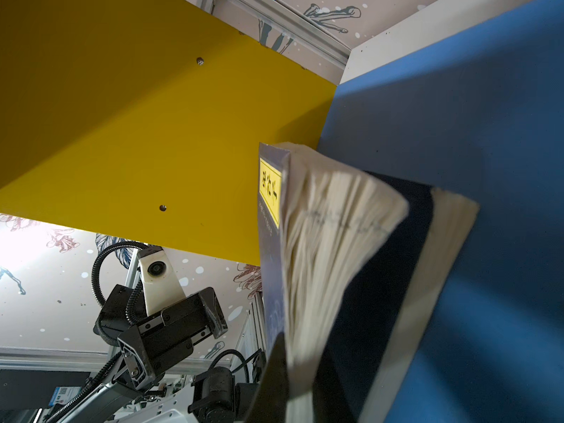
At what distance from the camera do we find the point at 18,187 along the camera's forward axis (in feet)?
0.681

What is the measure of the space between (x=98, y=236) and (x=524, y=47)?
84.7cm

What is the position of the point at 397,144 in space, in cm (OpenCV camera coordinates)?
(6.7, -3.6, 13.2)

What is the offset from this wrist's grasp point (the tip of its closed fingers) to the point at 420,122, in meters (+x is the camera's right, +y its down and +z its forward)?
(0.067, -0.093, 0.025)

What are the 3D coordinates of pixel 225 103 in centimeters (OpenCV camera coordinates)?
(-5.1, -9.3, 22.3)

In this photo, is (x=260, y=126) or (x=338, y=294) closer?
(x=338, y=294)

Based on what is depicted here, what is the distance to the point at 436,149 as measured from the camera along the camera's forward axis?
0.106 metres

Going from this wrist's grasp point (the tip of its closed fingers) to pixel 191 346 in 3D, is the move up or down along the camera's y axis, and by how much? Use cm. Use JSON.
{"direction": "down", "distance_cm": 12.4}

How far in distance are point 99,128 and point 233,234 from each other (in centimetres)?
14.1

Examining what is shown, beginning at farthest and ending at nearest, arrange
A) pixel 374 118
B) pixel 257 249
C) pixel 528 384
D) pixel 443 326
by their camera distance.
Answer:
1. pixel 257 249
2. pixel 374 118
3. pixel 443 326
4. pixel 528 384

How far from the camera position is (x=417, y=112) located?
0.404ft

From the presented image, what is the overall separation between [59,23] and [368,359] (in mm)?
289

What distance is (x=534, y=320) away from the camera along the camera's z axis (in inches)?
2.48

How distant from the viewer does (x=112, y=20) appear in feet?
0.629

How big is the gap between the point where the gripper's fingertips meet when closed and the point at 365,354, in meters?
0.034

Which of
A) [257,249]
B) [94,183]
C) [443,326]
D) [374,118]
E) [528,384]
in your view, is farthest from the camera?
[257,249]

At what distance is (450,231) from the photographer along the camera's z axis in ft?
0.274

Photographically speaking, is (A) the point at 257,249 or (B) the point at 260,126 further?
(A) the point at 257,249

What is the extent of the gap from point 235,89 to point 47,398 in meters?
1.133

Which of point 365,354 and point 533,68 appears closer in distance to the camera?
point 533,68

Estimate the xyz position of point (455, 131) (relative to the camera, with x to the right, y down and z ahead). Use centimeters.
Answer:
(7.7, -3.3, 9.8)

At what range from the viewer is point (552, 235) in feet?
0.205

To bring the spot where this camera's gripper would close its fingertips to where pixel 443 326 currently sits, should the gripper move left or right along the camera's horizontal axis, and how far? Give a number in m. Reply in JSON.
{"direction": "right", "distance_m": 0.055}

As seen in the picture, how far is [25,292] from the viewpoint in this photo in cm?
68.8

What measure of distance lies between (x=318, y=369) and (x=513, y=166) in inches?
3.54

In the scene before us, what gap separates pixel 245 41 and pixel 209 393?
1.824 ft

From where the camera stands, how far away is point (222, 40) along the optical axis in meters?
0.209
